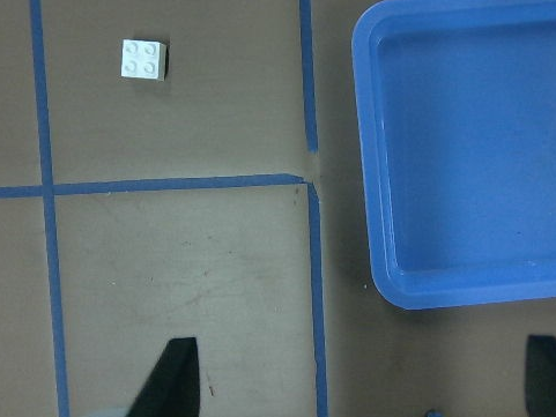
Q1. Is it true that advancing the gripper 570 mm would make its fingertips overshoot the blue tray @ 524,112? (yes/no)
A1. Yes

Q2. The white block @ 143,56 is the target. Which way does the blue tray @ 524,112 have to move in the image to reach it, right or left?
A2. left

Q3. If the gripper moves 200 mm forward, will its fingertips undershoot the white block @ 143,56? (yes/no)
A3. Yes

